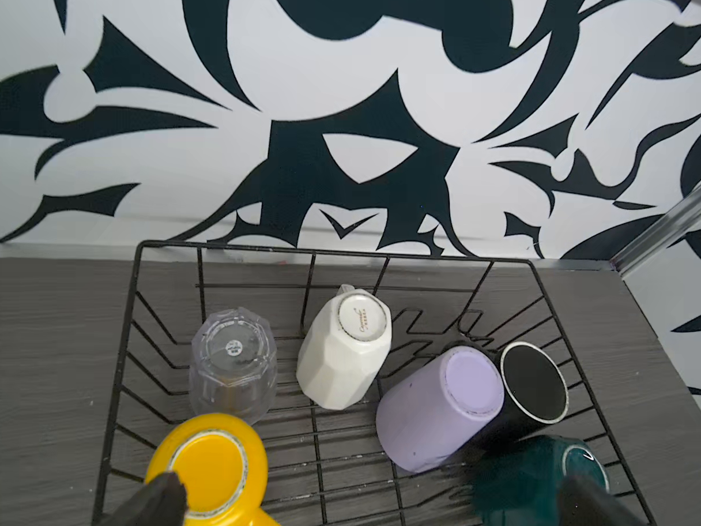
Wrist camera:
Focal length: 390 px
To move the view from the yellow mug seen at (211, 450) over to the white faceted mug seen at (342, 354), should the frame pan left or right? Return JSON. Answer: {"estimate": "right"}
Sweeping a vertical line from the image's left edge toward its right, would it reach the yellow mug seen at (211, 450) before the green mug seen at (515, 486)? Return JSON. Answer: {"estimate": "yes"}
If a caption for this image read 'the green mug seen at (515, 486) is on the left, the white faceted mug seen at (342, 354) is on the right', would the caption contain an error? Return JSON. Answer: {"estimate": "yes"}
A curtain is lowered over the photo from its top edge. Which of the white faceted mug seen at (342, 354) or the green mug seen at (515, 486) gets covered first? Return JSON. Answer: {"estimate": "the white faceted mug"}
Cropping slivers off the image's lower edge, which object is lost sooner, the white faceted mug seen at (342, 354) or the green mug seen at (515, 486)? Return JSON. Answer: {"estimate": "the green mug"}
